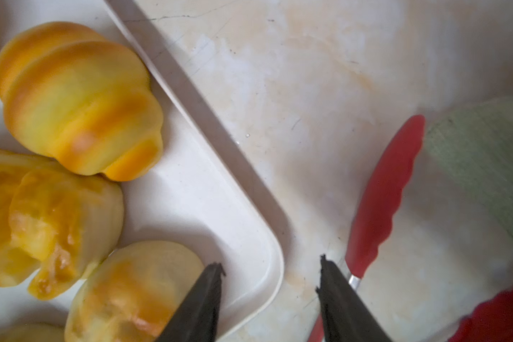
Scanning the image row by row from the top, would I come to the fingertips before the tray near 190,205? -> No.
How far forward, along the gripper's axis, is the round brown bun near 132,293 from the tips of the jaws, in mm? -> 20 millimetres.
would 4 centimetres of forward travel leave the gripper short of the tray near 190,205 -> Yes.
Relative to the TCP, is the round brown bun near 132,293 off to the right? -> No.
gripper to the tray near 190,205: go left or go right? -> Left.
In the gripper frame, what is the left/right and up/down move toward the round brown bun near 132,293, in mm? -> Left: 74 millimetres; down: 37 millimetres.
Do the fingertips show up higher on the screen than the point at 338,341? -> Yes.
